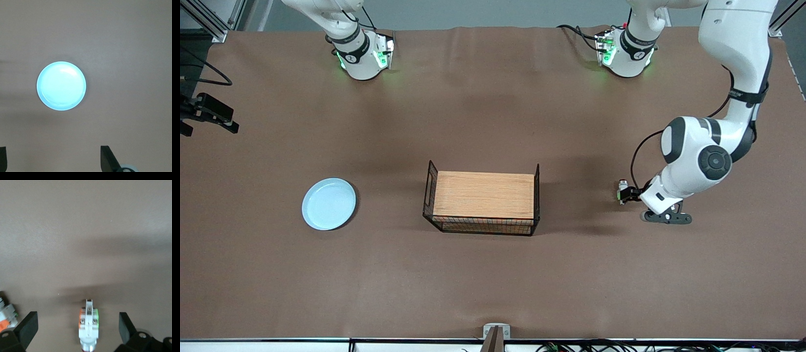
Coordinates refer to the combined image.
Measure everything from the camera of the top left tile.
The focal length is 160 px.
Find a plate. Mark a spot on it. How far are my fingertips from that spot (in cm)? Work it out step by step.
Where the fingertips would meet: at (53, 149), depth ~ 16.4 cm
Plate: at (61, 86), depth ~ 61.2 cm
Forward = object depth - fingertip depth = 61.2 - 16.4 = 44.8 cm
Right of the fingertips ~ 0.1 cm
Down from the fingertips ~ -7.6 cm
Total distance = sqrt(forward**2 + right**2 + down**2) = sqrt(44.8**2 + 0.1**2 + (-7.6)**2) = 45.4 cm
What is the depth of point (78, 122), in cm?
62.8
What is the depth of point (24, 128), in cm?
63.2
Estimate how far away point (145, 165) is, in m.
0.64
